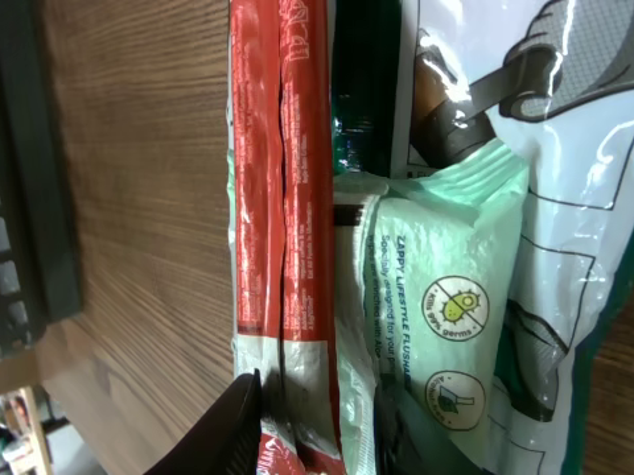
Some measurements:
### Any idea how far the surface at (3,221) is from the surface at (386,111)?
33.8 centimetres

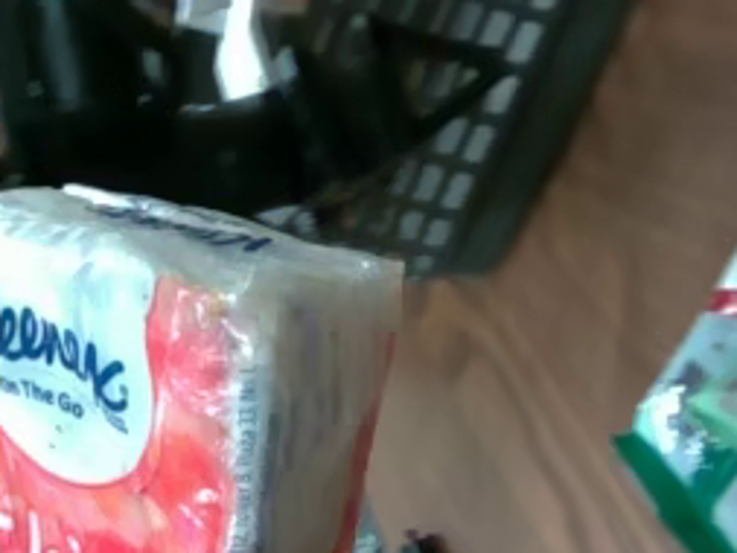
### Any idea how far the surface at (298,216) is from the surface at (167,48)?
10.0 centimetres

